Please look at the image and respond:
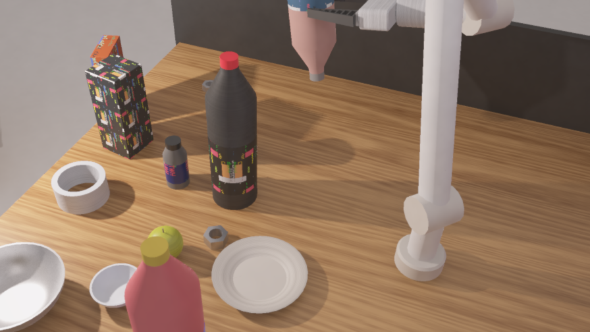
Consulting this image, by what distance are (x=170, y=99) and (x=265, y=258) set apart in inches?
20.99

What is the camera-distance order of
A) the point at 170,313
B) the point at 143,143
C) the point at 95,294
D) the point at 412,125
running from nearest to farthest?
the point at 170,313
the point at 95,294
the point at 143,143
the point at 412,125

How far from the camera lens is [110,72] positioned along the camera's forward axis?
3.586ft

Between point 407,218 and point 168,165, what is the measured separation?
0.461 metres

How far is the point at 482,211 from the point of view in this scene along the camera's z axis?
112.3cm

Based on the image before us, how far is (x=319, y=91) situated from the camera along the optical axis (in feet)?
4.635

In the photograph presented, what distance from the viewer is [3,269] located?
0.951 metres

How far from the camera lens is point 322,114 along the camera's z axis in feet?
4.403

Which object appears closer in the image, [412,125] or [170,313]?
[170,313]

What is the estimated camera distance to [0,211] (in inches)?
84.81

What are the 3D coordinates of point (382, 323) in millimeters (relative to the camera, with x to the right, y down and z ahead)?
(141, 253, 926)

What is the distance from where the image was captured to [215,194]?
43.13 inches

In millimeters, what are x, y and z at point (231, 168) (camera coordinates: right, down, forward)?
(-114, 5, 1030)

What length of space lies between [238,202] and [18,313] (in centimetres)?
41.0

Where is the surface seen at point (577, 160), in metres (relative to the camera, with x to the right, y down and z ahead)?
(0.616, -0.012, 1.252)

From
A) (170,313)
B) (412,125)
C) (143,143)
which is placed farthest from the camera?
(412,125)

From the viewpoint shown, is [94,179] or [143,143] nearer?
[94,179]

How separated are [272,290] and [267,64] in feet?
2.349

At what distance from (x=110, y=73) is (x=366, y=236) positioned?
0.572 m

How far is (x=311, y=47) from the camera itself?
1.101 m

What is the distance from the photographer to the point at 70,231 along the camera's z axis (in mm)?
1045

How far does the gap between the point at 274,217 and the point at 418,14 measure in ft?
1.475
